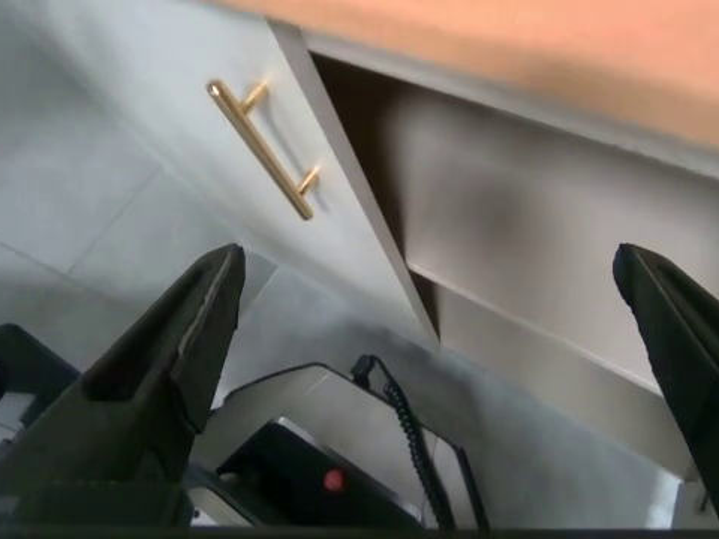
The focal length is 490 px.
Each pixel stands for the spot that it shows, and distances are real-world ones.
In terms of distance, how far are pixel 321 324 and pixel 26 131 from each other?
580 millimetres

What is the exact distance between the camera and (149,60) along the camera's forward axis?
379 millimetres

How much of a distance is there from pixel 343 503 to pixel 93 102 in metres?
0.654

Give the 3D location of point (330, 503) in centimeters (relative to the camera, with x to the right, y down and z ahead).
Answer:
(-4.3, 35.5, 73.8)

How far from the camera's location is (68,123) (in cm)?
64.1

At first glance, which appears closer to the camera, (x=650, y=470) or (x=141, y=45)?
(x=141, y=45)

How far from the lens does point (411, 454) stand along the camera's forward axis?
72.3cm

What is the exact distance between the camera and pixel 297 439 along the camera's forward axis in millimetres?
773

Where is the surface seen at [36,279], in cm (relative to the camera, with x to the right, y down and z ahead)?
(-45.2, 1.4, 71.6)

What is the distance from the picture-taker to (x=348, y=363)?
3.133ft

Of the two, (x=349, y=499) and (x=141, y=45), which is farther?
(x=349, y=499)

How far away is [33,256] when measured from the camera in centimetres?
69.4

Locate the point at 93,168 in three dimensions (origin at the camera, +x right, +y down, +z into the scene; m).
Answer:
(-0.362, -0.138, 0.691)

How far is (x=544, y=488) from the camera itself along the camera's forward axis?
77.2 centimetres

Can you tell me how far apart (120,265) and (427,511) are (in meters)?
0.605

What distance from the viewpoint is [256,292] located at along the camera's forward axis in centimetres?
107.9

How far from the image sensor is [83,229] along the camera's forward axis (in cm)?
72.2

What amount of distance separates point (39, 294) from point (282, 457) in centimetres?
42.8

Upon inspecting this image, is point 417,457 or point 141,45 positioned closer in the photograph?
point 141,45

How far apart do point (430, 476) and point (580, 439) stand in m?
0.280

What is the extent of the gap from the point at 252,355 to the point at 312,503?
0.368 metres
